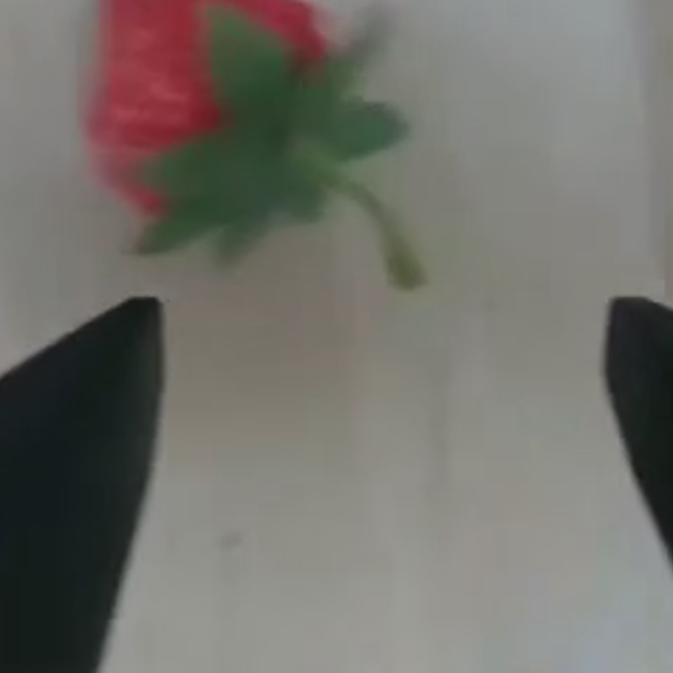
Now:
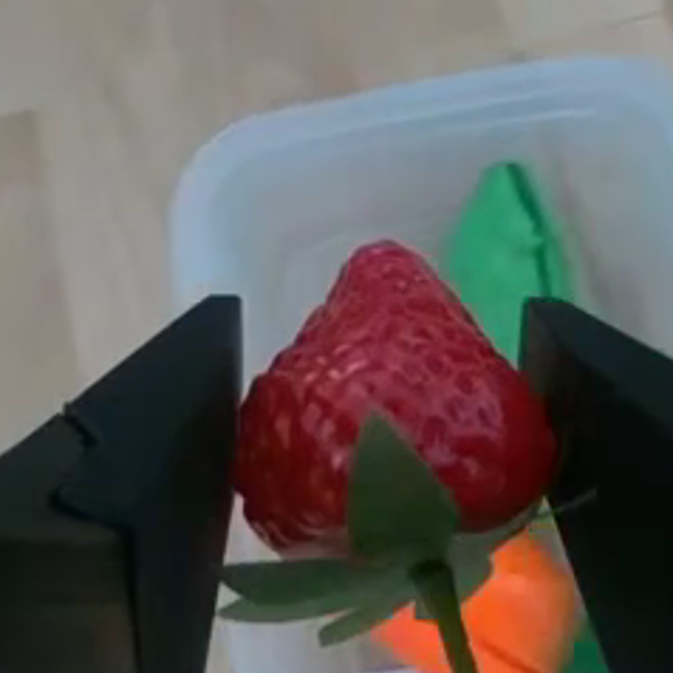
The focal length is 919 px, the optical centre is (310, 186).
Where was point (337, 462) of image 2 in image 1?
moved
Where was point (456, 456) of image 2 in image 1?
moved
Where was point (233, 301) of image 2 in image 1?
on the gripper
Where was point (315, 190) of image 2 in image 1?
out of view
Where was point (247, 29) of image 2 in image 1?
out of view
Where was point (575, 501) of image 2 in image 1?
on the gripper
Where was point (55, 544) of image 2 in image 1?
on the gripper
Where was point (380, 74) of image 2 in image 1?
out of view
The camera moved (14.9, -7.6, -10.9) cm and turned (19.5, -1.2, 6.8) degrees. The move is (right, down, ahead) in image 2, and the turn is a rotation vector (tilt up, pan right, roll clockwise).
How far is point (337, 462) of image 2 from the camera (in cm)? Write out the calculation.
In image 1: it moved, so can't triangulate
Depth ≈ 8.4 cm
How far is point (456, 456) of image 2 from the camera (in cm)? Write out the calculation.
In image 1: it moved, so can't triangulate
Depth ≈ 8.5 cm
